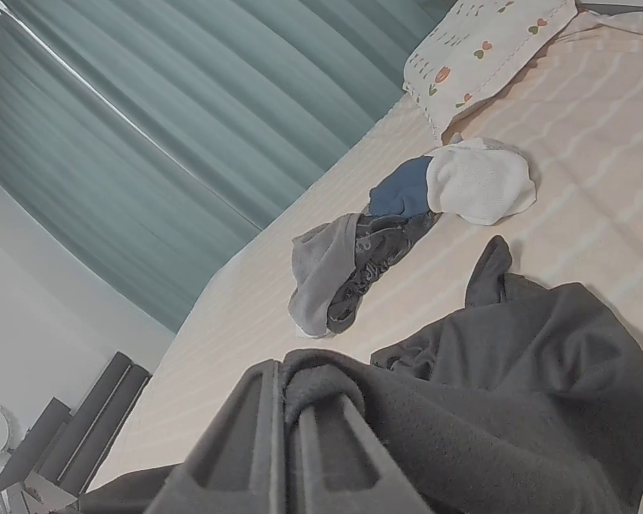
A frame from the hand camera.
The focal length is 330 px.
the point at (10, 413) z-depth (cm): 191
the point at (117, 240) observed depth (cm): 240
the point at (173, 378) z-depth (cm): 121
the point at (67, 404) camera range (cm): 228
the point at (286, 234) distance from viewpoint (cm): 133
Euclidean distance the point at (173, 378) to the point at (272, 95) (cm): 140
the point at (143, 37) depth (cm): 140
